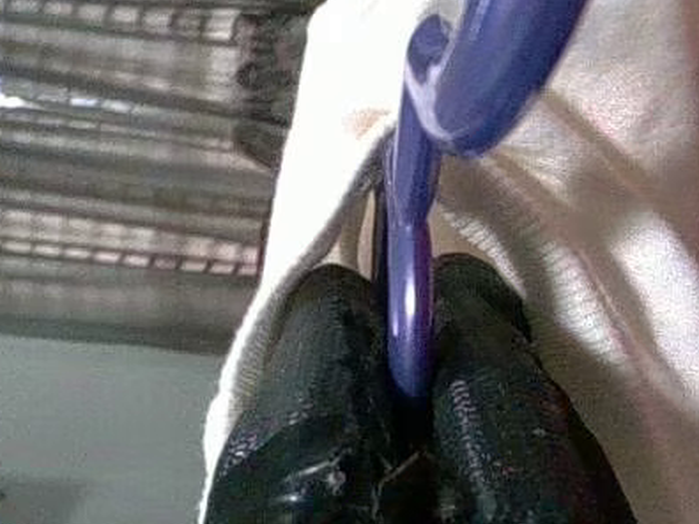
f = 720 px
> Which one is farther, camera-wise: the spot at pixel column 455, row 393 or the spot at pixel column 241, row 388?
spot at pixel column 241, row 388
> For this image, determine the depth of the spot at pixel column 289, row 406. [cm] Just the number.
6.4
> Could you estimate how far the spot at pixel column 353, row 383 is from the camera? [cm] Just the number.
6.5
